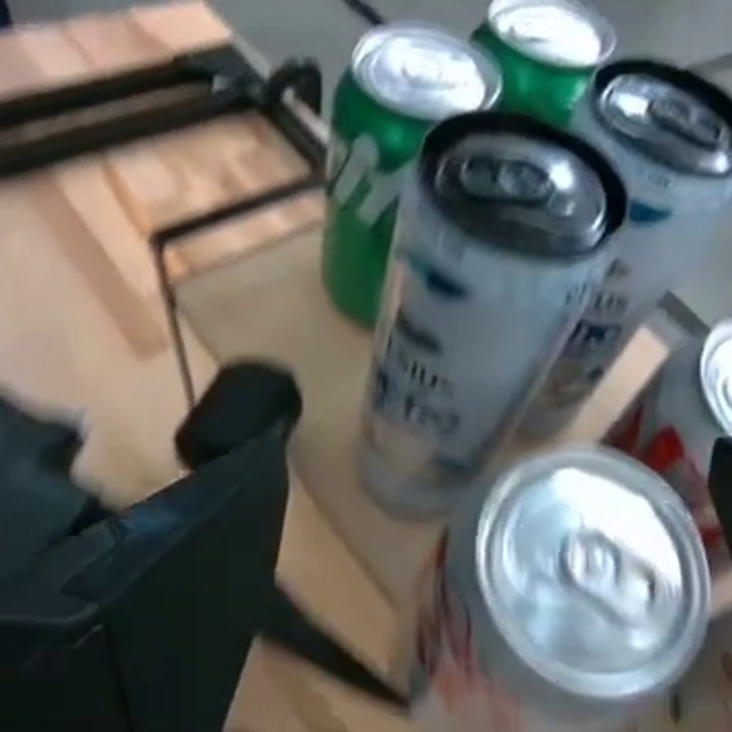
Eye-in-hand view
Input: Is the silver-topped can at x=591, y=559 less than 2 cm from the gripper's fingertips? Write 1 for yes and 0 for no.
Output: 0
